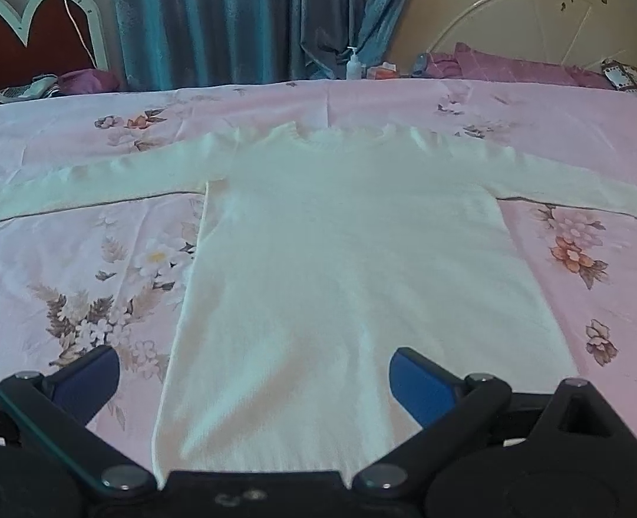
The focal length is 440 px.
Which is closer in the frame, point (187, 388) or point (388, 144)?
point (187, 388)

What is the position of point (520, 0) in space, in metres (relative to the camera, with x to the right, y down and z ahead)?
(0.979, -1.159, 1.612)

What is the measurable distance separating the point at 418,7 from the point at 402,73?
317 millimetres

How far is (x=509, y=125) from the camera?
71.7cm

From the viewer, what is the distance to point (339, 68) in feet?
5.682

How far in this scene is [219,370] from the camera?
1.141ft

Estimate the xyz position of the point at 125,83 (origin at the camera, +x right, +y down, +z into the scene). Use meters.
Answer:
(-0.851, -0.793, 1.722)

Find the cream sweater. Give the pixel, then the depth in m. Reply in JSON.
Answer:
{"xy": [349, 260], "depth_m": 0.454}

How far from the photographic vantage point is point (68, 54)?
1574 mm

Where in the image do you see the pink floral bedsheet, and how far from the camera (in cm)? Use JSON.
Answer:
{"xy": [1, 260], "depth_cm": 42.7}

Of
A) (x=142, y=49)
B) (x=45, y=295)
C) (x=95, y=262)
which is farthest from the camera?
(x=142, y=49)

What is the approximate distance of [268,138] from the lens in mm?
644

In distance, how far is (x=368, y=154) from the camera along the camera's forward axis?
2.019 feet

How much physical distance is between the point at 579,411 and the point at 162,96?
847 mm

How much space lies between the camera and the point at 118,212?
0.506 metres

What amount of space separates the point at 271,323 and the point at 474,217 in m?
0.287

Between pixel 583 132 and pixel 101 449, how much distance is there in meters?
0.898

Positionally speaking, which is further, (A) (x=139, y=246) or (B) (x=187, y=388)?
(A) (x=139, y=246)

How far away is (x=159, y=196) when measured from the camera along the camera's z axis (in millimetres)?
532
